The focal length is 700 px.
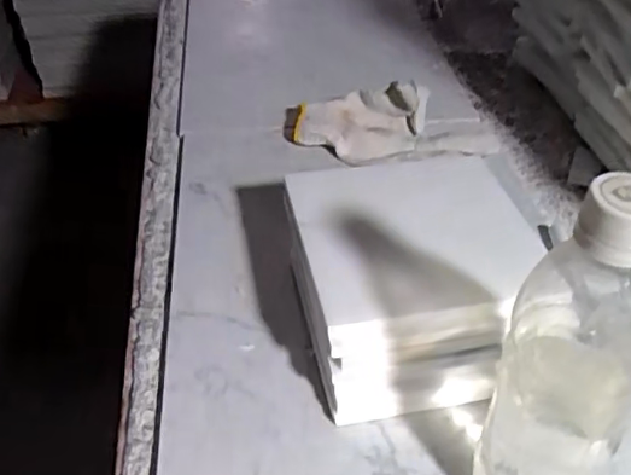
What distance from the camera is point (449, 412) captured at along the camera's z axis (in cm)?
42.7

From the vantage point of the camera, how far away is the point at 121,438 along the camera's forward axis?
42.9cm

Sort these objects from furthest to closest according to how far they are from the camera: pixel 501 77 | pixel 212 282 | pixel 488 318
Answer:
1. pixel 501 77
2. pixel 212 282
3. pixel 488 318

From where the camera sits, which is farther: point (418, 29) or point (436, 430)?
point (418, 29)

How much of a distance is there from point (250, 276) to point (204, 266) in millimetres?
36

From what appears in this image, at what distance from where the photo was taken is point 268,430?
1.361ft

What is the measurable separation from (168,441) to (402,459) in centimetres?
13.7

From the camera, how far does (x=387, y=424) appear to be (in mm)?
421

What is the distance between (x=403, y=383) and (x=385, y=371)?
16 millimetres

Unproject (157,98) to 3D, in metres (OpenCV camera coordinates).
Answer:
(-0.171, -0.150, 0.761)

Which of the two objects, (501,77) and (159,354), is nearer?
(159,354)

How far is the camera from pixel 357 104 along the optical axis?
0.682 m

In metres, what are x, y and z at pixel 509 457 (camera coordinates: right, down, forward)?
(0.100, 0.112, 0.354)

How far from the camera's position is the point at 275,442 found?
0.409 m

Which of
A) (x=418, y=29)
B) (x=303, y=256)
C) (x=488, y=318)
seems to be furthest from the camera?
(x=418, y=29)

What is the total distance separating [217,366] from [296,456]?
0.279ft

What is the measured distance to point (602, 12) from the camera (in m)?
0.613

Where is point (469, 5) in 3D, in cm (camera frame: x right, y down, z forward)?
(21.6, -32.5, 95.9)

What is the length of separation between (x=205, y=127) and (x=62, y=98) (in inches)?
60.44

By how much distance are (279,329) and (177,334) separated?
0.069 meters

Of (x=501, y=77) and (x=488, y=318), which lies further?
(x=501, y=77)

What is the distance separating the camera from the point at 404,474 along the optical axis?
39.4cm

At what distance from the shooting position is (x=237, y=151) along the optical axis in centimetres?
66.6
